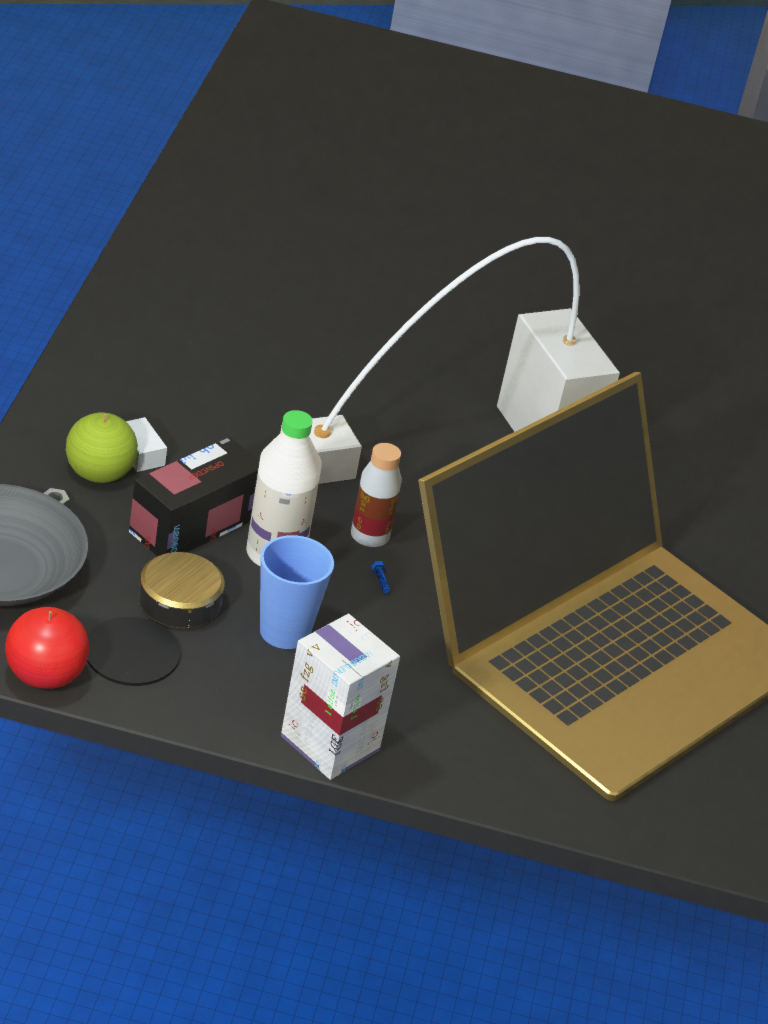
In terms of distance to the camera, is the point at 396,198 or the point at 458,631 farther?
the point at 396,198

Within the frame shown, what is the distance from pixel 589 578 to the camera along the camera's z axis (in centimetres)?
241.4

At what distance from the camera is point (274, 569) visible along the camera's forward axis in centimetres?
228.4

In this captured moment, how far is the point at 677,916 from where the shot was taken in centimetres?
321.8

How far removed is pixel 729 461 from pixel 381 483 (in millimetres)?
489

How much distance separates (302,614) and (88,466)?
0.314 metres

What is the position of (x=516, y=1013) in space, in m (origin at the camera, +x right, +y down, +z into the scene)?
(0.178, 0.673, 3.040)

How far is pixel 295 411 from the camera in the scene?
7.545ft

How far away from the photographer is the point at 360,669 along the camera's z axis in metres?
2.095

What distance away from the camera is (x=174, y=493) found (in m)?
2.334

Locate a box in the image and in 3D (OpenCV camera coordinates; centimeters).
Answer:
[194, 498], at (-19.5, -1.4, 233.3)

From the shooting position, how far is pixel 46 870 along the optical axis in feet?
10.180

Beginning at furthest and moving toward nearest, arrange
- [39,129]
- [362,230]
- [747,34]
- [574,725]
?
[747,34] → [39,129] → [362,230] → [574,725]

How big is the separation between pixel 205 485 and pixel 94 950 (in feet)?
3.018

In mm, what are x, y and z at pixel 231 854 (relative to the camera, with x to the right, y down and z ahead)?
(-214, 480, 3177)

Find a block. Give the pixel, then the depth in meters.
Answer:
[147,446], 2.460 meters

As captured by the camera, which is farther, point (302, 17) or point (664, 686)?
point (302, 17)

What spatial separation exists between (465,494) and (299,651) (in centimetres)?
26.1

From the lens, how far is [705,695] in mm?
2315
